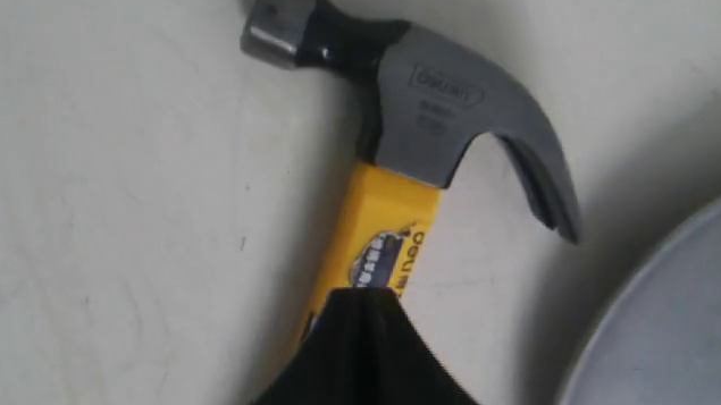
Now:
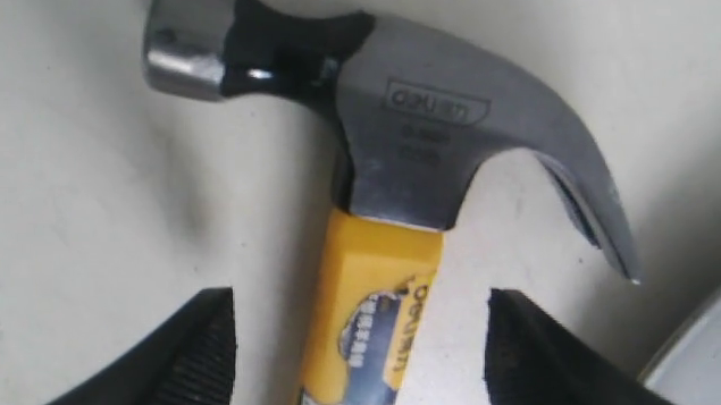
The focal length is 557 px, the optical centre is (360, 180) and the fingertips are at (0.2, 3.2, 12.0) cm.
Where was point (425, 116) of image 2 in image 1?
[438, 95]
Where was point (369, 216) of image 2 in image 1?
[388, 167]
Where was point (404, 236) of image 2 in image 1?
[411, 189]
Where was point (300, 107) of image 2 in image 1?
[345, 81]
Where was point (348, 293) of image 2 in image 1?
[363, 229]
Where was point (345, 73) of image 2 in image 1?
[386, 56]
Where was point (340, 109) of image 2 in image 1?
[379, 81]
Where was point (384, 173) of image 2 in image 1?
[404, 134]
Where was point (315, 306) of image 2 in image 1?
[333, 237]
